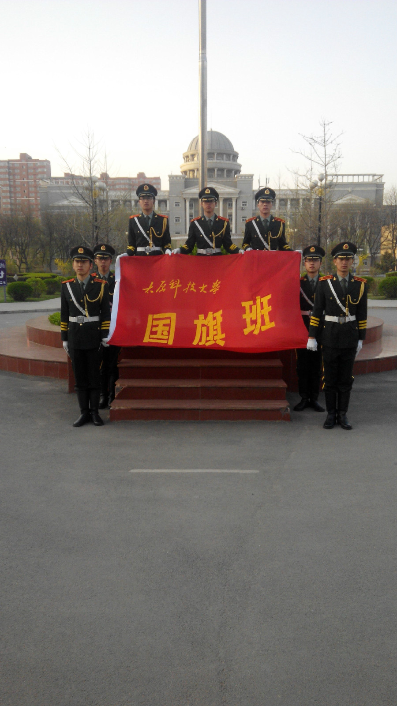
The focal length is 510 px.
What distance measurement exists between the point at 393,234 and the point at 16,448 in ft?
169

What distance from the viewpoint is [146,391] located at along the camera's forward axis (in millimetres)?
5961

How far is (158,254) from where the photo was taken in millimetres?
7047

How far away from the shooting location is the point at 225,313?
6219 millimetres

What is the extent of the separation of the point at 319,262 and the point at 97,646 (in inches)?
199

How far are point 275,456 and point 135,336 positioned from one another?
2329mm

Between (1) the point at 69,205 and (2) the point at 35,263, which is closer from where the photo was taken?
(2) the point at 35,263

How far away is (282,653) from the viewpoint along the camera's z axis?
2.38 m

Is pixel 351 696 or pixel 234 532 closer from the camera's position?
pixel 351 696

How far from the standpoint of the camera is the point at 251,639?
97.2 inches

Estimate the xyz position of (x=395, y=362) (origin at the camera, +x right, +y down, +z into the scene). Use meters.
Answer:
(3.33, 0.16, 8.66)

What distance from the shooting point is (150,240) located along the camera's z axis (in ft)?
23.1

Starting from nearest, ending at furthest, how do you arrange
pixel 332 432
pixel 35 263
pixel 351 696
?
pixel 351 696 → pixel 332 432 → pixel 35 263

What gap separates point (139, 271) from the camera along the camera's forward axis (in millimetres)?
6414

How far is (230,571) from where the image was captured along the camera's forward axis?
3.02 m

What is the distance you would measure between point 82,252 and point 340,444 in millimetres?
3420

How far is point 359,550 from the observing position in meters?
3.22

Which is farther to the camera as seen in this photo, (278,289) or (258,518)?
(278,289)

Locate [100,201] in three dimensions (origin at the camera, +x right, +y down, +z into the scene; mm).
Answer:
(-5073, -7844, 26641)

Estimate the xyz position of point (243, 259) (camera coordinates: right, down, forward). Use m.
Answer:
(0.55, -1.15, 6.27)

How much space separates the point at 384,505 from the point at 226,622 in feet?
5.76

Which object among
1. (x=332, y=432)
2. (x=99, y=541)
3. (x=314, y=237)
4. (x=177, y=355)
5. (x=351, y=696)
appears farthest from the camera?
(x=314, y=237)

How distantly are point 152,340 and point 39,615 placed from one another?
3815 millimetres
